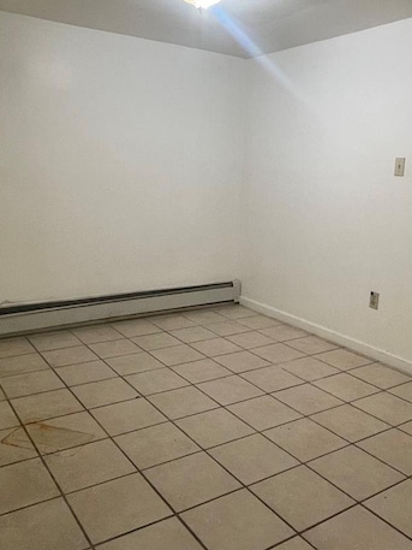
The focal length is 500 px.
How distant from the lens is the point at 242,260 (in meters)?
4.49

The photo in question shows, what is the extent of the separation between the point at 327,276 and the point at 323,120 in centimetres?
112

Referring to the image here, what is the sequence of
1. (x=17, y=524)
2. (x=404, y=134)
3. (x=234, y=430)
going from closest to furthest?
(x=17, y=524) → (x=234, y=430) → (x=404, y=134)

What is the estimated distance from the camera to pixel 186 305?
4213 mm

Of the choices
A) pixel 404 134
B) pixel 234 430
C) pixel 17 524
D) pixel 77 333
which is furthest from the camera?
pixel 77 333

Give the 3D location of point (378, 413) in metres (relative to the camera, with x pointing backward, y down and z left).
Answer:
(-2.55, 0.70, -0.89)

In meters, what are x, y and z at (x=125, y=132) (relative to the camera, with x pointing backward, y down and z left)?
(-3.75, -1.08, 0.60)

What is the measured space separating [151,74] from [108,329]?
1960 millimetres

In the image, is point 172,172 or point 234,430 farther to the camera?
point 172,172

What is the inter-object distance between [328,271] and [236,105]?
1.67 m

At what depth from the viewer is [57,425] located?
7.88 ft

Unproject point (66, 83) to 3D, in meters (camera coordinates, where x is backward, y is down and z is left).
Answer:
(-3.46, -1.34, 0.97)

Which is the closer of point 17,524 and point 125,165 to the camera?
point 17,524

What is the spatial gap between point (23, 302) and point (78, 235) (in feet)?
1.98

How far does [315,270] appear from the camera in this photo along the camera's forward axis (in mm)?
3692

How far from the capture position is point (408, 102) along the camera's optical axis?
9.44ft

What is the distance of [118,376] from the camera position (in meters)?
2.96

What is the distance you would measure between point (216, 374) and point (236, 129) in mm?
2230

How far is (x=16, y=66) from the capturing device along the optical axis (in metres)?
3.27

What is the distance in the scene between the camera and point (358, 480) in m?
2.00

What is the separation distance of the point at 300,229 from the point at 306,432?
1816 mm

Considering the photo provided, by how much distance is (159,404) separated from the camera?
2607 mm

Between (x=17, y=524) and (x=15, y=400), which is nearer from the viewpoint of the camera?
(x=17, y=524)
